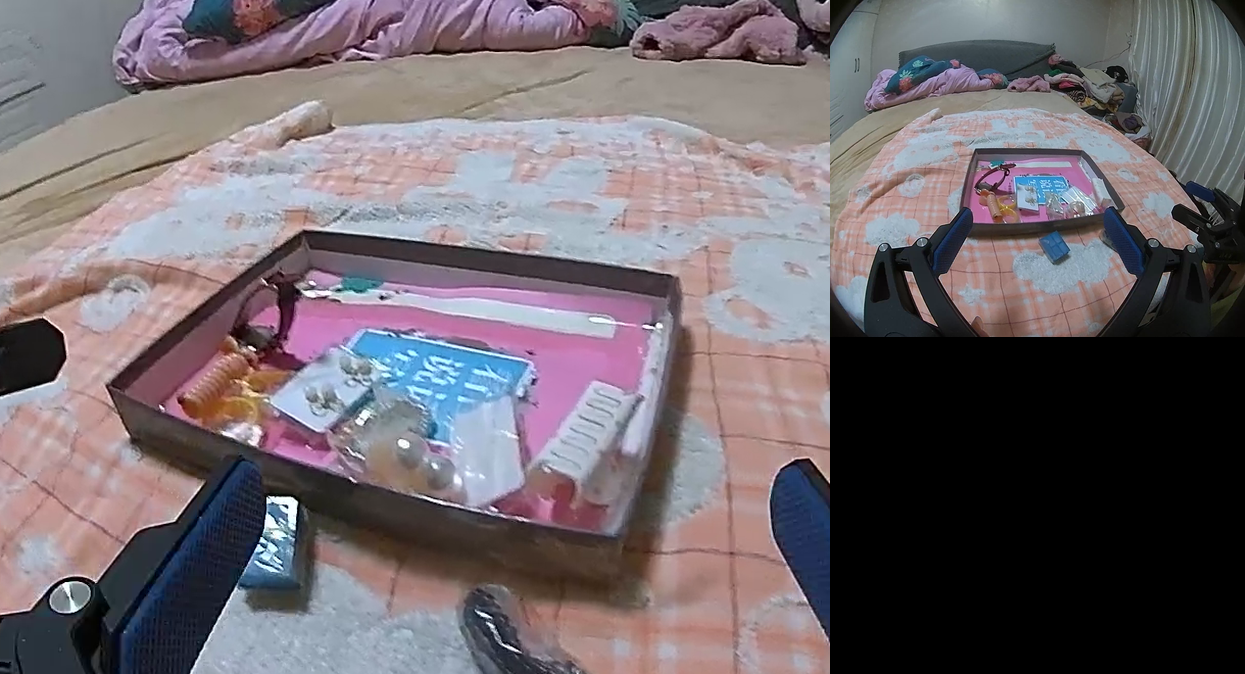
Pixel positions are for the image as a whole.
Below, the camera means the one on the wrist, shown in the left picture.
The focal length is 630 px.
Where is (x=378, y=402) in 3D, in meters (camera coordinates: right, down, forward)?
(-0.020, 0.035, 0.340)

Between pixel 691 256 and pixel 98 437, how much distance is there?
471mm

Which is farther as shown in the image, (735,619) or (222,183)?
(222,183)

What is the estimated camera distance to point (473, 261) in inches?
18.02

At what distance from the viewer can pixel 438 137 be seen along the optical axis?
823 mm

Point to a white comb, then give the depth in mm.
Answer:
(591,438), 277 mm

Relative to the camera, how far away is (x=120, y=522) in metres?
0.312

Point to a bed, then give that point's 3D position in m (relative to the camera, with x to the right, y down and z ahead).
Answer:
(524,91), at (0.189, -0.438, 1.047)

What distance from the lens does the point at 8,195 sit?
93.2 centimetres

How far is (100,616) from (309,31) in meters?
1.664

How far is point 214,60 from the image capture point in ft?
5.037

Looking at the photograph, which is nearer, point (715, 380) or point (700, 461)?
point (700, 461)

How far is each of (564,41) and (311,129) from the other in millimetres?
858

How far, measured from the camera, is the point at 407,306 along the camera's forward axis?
45.9 cm

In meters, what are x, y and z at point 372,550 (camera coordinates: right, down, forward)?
(-0.023, 0.103, 0.290)

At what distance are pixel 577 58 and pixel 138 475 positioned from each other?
51.21 inches

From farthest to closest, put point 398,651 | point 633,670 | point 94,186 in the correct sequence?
point 94,186 > point 398,651 > point 633,670

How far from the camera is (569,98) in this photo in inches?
38.63

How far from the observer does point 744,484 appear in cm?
27.4
